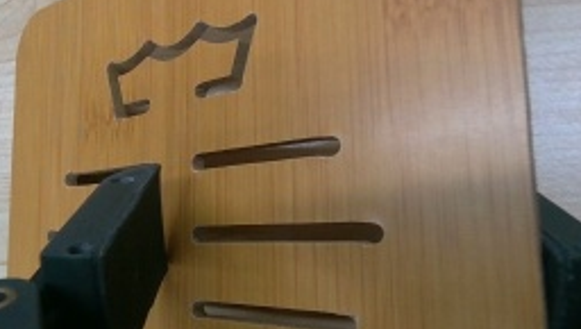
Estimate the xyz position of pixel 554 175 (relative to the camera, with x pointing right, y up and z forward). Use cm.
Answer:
(6.1, -0.3, 11.6)

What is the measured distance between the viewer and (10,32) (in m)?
0.156

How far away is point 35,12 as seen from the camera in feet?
0.507

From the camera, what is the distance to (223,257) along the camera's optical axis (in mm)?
91

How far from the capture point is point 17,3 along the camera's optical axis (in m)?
0.157

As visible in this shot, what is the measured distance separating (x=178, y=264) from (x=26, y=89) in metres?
0.081

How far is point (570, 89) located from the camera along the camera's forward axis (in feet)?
0.384

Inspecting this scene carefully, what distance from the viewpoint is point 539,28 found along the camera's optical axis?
12.0 cm

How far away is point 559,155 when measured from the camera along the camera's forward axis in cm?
11.6

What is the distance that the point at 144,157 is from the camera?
0.338 ft

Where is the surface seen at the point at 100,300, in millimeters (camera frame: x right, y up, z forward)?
(-27, -19, 67)

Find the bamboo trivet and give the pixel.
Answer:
[287,196]
